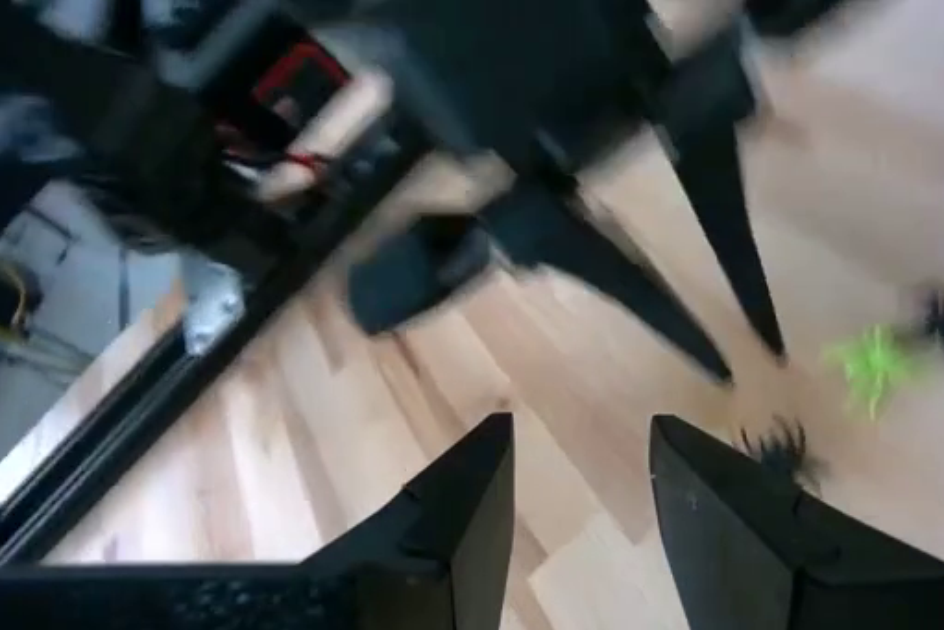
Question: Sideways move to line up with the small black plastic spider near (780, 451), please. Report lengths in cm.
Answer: Right 7.8 centimetres.

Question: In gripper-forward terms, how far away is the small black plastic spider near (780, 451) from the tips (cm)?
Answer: 8.7 centimetres.

